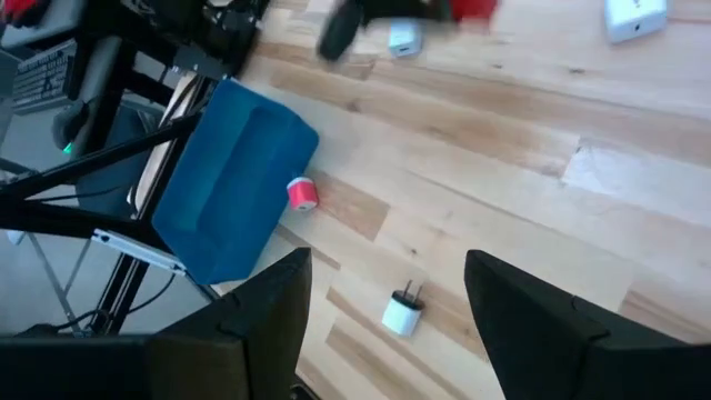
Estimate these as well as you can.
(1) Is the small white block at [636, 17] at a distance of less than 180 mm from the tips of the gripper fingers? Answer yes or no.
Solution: no
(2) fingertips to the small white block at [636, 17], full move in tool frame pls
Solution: 221 mm to the right, 95 mm up, 236 mm forward
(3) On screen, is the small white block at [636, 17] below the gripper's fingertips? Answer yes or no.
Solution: no
